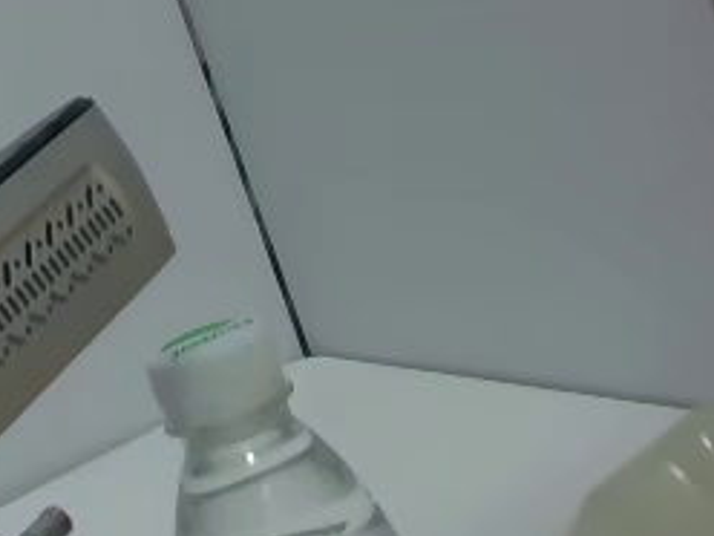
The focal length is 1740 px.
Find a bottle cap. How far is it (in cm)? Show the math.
Position in the image: (214, 373)
Opposite edges: (157, 395), (276, 350)
Size in the image = sqrt((276 - 157)^2 + (395 - 350)^2) = 127 px
True size ≈ 3.1 cm
Depth = focal length * true size / size in the image = 1740 * 3.1 / 127 = 42.5 cm
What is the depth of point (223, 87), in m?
1.00
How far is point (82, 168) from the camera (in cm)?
39.2
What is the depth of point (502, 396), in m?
0.86
